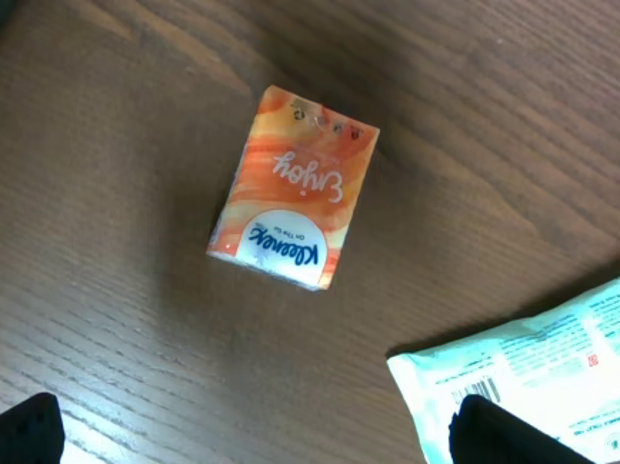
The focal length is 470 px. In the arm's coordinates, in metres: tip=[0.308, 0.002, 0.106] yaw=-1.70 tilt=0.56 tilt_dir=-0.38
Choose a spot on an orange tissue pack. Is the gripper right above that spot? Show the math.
Orange tissue pack: at (280, 233)
Spot straight below the gripper: (210, 351)
Gap right in the picture ~ 0.027 m
Gap up in the picture ~ 0.051 m
Picture right, in the arm's axes = (cos(yaw), sin(yaw)) = (cos(-1.70), sin(-1.70)) = (-0.129, -0.992)
Picture up, in the arm's axes = (-sin(yaw), cos(yaw)) = (0.992, -0.129)
Move = gap right * picture right + gap up * picture up = 0.027 * (-0.129, -0.992) + 0.051 * (0.992, -0.129) = (0.047, -0.033) m
Goal = tip + move = (0.308, 0.002) + (0.047, -0.033) = (0.355, -0.031) m
Length of the move = sqrt(0.047**2 + (-0.033)**2) = 0.057 m
Lined up (within 0.02 m)? 0.057 >= 0.02, so no
